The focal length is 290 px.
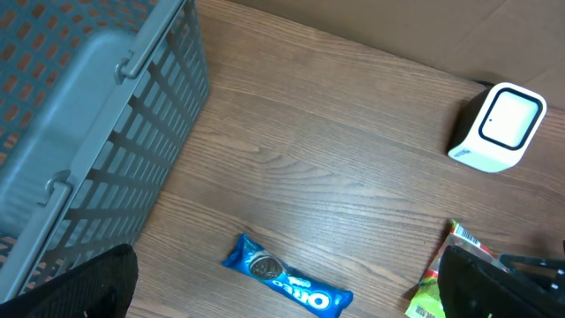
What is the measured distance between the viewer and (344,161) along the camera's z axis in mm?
492

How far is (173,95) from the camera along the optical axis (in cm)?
33.3

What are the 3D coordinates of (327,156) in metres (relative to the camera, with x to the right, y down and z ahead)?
(0.075, -0.006, 0.492)

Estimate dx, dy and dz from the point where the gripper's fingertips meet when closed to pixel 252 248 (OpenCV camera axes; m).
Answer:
(-0.047, 0.098, 0.332)

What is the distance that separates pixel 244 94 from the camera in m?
0.51

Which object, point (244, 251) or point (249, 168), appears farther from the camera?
point (249, 168)

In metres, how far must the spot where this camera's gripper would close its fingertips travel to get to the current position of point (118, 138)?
0.22

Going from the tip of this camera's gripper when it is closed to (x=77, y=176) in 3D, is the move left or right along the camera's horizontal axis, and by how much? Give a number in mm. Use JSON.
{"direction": "left", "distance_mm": 147}

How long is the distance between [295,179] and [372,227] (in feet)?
0.49

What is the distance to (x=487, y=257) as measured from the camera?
0.46 metres

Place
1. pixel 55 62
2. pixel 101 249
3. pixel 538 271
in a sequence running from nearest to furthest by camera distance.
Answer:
1. pixel 101 249
2. pixel 538 271
3. pixel 55 62

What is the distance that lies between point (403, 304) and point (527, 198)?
11.34 inches

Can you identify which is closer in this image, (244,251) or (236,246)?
(244,251)

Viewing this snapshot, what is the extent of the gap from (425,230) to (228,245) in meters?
0.33

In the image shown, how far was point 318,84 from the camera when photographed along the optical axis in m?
0.52

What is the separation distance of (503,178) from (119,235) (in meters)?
0.61

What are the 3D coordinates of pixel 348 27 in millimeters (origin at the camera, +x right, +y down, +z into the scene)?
(115, -238, 514)

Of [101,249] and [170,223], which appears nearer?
[101,249]

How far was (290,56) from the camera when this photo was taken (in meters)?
0.53

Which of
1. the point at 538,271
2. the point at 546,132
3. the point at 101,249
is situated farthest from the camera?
the point at 546,132

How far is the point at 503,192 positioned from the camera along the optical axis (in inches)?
19.40

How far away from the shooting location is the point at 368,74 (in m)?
0.53

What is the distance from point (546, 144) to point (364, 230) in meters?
0.37

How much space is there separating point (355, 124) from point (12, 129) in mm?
541

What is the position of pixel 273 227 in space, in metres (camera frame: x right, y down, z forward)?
(-0.018, 0.109, 0.465)

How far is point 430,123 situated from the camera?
0.51 meters

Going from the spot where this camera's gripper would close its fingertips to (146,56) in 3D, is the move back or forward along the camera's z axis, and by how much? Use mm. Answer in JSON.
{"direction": "forward", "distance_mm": 126}
